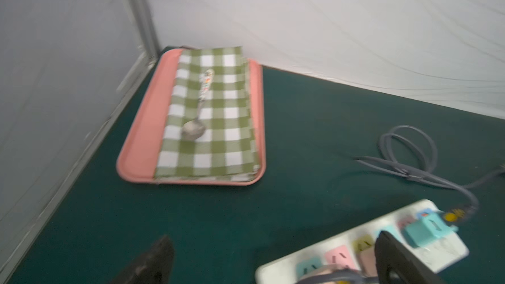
1. The pink tray at x=136, y=153 is how far from the camera? I need it in millimeters.
291mm.
2. What lateral correction lines the TCP up with the pink tray at x=136, y=153? I need it in millimeters.
195mm to the left.
